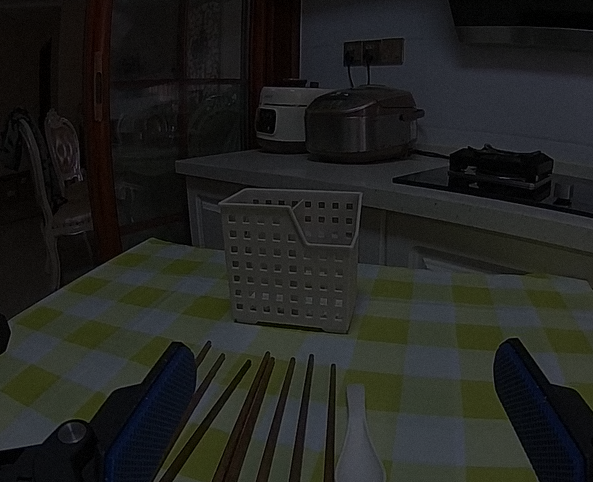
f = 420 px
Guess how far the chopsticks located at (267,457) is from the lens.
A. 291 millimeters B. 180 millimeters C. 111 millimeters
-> A
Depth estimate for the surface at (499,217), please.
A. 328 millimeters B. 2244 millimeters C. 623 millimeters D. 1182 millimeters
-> C
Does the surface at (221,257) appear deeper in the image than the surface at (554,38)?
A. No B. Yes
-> A
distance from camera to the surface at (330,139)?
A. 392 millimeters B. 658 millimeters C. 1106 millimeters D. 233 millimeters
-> C
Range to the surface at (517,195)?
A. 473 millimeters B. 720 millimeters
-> B
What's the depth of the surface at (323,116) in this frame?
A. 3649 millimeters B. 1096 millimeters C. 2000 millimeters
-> B
